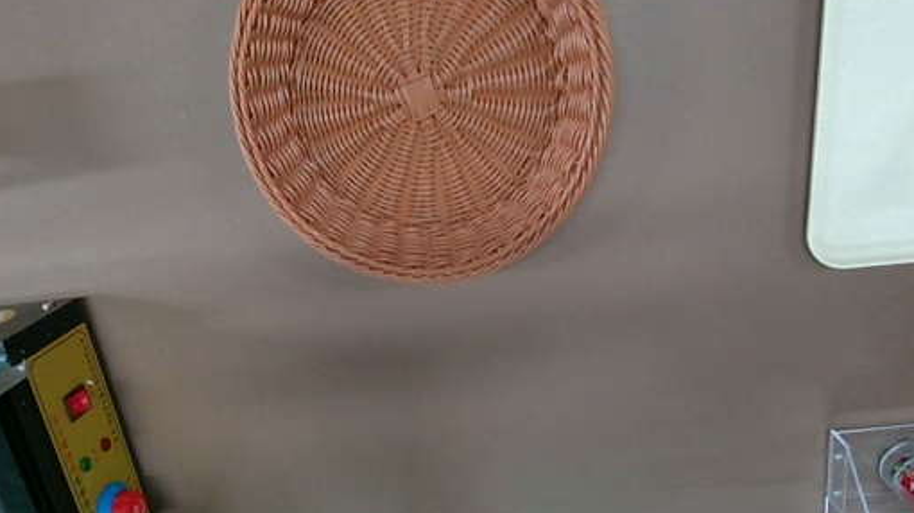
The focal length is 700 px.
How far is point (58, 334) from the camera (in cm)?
62.5
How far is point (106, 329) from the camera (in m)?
0.679
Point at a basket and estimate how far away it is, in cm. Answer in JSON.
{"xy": [423, 54], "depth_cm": 56.5}
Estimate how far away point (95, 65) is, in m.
0.590
